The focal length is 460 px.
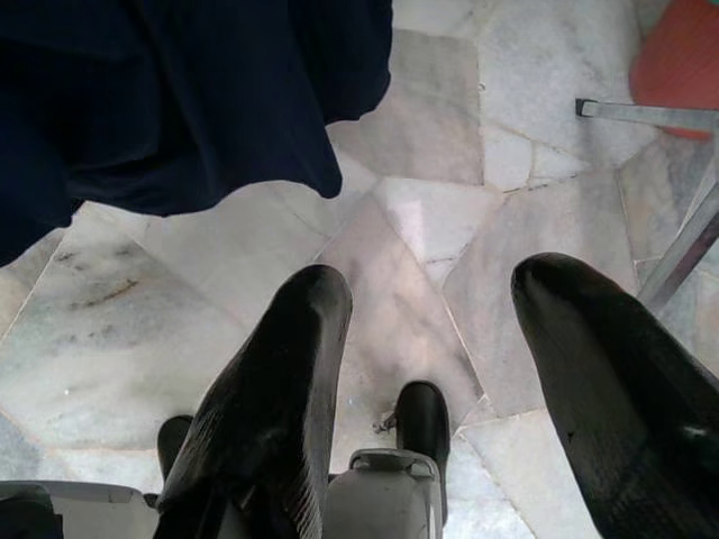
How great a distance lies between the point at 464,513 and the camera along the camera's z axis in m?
0.60

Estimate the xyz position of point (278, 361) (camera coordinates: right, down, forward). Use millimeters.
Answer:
(-12, 14, 64)

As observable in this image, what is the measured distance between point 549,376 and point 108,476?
27.02 inches

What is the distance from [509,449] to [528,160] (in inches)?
16.11

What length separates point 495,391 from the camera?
62.0cm

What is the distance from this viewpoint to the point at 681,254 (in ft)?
1.34

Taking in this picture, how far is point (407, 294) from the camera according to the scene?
2.097 feet

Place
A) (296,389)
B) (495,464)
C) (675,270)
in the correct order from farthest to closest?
1. (495,464)
2. (675,270)
3. (296,389)

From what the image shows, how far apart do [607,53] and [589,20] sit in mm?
58

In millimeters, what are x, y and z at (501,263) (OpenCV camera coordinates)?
(199, -1, 645)

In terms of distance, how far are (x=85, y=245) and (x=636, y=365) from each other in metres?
0.72

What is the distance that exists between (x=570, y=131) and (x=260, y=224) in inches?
18.65

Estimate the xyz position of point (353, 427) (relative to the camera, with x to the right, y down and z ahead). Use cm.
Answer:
(-1.1, 22.2, 61.5)

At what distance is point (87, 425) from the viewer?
0.61 meters

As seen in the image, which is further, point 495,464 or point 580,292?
point 495,464

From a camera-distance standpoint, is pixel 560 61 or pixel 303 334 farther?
pixel 560 61

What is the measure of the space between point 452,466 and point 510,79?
0.56 m

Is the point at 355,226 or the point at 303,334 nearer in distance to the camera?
the point at 303,334

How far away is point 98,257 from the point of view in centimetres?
63.8

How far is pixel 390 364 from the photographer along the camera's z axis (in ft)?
2.05

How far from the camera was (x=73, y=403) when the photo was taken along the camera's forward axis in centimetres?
61.3

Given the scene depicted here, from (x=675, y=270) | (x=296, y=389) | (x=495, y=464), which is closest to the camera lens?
(x=296, y=389)

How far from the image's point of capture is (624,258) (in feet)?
2.12
